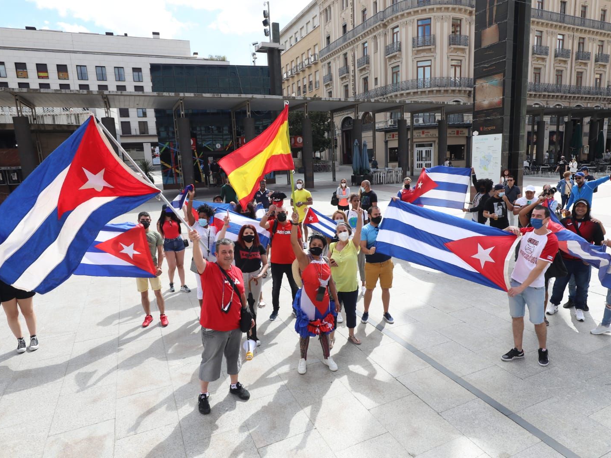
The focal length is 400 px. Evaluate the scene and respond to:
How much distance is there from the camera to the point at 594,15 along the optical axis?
152ft

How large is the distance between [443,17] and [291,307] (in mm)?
42795

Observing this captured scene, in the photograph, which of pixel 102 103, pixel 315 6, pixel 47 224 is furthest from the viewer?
pixel 315 6

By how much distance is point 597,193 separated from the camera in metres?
19.9

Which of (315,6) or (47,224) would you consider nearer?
(47,224)

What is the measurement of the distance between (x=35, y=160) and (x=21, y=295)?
63.7 ft

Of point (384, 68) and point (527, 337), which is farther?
point (384, 68)

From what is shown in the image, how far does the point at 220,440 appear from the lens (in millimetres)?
3989

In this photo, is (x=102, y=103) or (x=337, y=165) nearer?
(x=102, y=103)

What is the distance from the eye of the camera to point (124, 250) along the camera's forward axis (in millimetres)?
6378

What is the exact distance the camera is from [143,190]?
4.96 m

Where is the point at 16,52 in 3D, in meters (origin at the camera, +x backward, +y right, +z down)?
(-55.23, -39.12, -23.96)

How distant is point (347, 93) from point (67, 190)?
51.3m

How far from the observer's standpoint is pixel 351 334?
19.1 feet

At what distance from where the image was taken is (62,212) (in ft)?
15.1

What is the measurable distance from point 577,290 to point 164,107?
26.4m

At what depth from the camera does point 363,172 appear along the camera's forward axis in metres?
27.0

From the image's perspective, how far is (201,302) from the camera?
4688 mm

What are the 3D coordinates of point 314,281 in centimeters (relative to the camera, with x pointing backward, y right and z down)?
(-487, 11, 65)

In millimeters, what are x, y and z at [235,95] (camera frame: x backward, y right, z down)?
(-22325, -3878, -7465)

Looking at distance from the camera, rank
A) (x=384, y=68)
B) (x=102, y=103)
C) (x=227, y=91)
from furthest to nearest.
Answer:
(x=384, y=68)
(x=227, y=91)
(x=102, y=103)

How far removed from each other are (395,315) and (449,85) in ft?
132

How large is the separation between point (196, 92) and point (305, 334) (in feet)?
103
